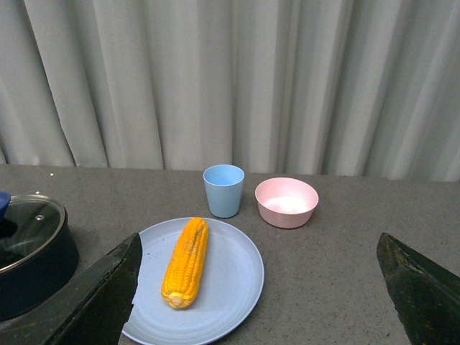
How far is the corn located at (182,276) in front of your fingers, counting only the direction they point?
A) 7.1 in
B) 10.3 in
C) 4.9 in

A

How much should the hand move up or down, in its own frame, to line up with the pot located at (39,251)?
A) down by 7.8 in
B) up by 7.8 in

A

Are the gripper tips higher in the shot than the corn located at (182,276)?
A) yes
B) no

A

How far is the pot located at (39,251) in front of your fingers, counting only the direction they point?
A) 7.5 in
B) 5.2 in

A

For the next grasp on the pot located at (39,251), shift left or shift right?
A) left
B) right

A

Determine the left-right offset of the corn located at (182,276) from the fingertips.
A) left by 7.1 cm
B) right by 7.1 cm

A

